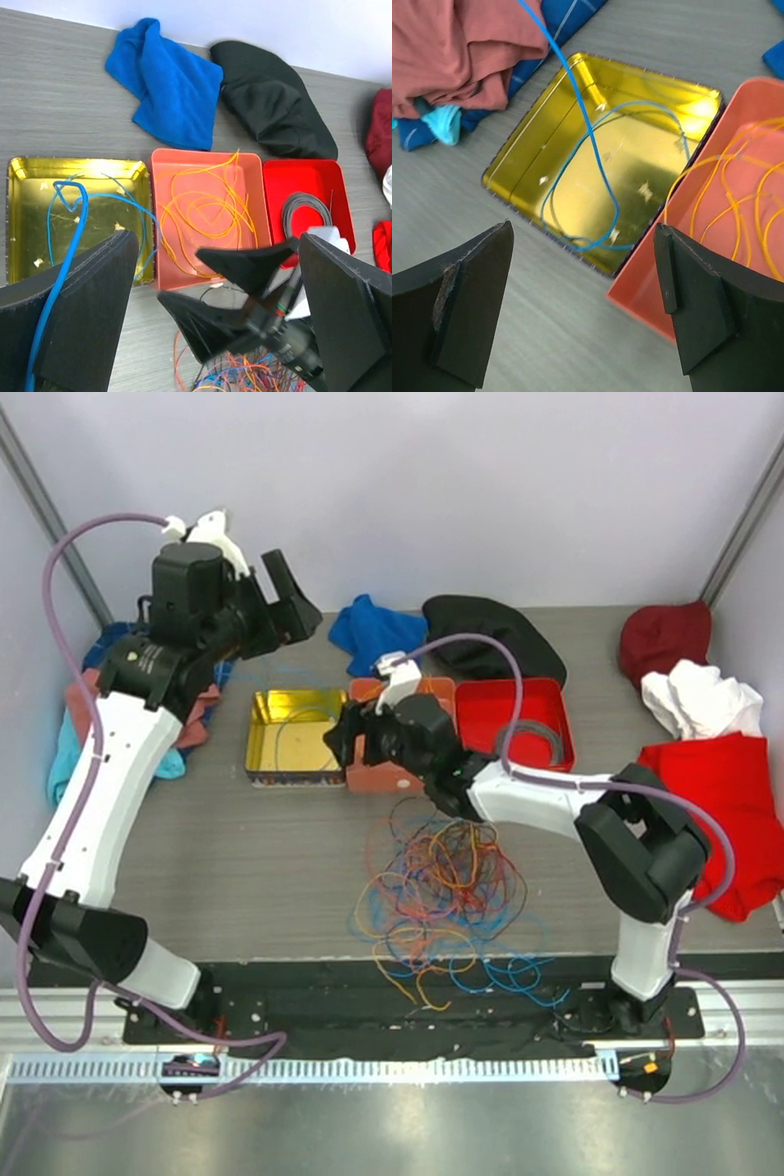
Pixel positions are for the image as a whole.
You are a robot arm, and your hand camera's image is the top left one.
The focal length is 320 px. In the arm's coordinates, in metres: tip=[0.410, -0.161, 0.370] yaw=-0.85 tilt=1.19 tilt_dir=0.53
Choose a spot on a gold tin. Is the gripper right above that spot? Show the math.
Gold tin: pixel (19, 171)
Spot straight below the gripper: (112, 269)
Gap right in the picture ≈ -0.128 m
Gap up in the picture ≈ 0.119 m
Picture right, in the arm's axes = (cos(yaw), sin(yaw)) = (cos(-0.85), sin(-0.85)) = (0.660, -0.751)
Picture up, in the arm's axes = (-sin(yaw), cos(yaw)) = (0.751, 0.660)
Move = gap right × picture right + gap up × picture up = -0.128 × (0.660, -0.751) + 0.119 × (0.751, 0.660) = (0.005, 0.175) m
New position = tip + move = (0.410, -0.161) + (0.005, 0.175) = (0.415, 0.014) m
Length of the move = √(0.005² + 0.175²) = 0.175 m
Lined up (within 0.02 m)? 0.175 ≥ 0.02, so no
